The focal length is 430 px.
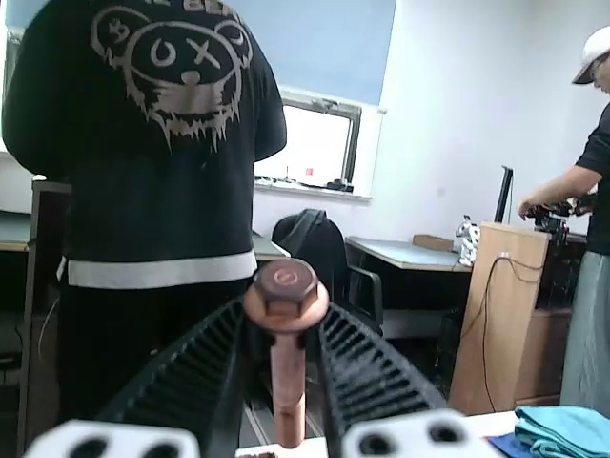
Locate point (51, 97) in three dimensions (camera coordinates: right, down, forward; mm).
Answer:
(-435, -223, 740)

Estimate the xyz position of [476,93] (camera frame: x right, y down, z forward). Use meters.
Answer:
(0.916, -0.724, 2.323)

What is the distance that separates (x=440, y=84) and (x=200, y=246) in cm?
183.5

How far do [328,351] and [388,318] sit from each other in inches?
90.59

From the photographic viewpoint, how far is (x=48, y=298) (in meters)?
0.983

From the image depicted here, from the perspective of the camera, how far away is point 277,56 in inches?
74.70

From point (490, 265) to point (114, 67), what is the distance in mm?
1577

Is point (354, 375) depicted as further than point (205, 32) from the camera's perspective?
No

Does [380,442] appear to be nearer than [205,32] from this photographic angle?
Yes

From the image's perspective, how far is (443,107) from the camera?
2266mm

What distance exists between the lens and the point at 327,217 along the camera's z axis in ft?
6.936

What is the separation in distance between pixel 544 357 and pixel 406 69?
144.4cm

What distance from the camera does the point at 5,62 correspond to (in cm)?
159.7

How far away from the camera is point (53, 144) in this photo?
0.793m

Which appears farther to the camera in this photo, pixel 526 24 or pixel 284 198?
pixel 526 24

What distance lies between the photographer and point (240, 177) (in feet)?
2.905

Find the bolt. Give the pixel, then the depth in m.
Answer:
[287,329], 0.114 m

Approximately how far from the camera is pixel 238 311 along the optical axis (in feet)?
0.390
